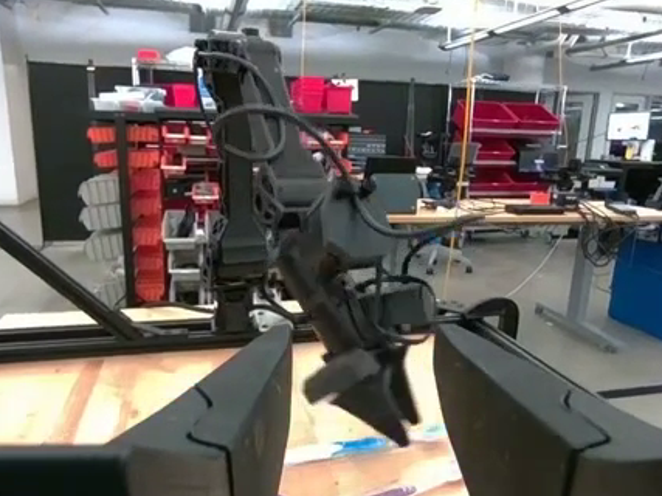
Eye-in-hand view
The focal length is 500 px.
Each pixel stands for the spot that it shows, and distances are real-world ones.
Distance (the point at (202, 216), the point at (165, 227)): 18.1 centimetres.
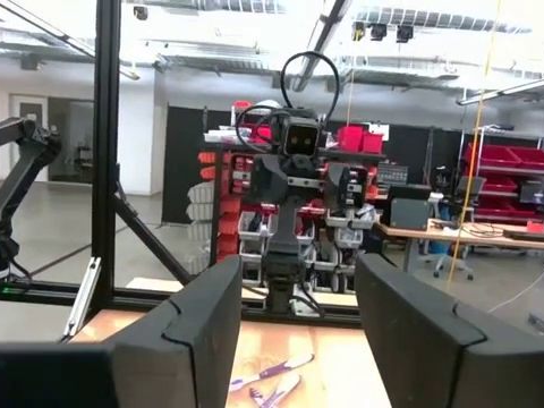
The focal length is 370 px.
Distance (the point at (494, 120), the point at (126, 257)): 503.4 centimetres.
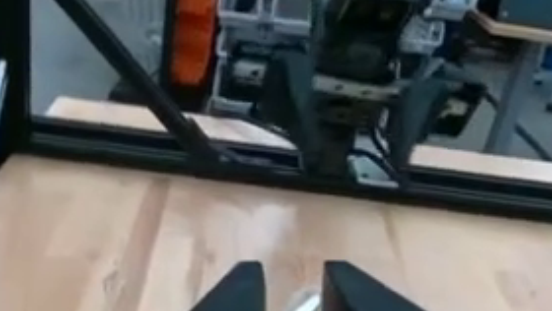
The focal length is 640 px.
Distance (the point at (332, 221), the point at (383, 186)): 9.1 centimetres.
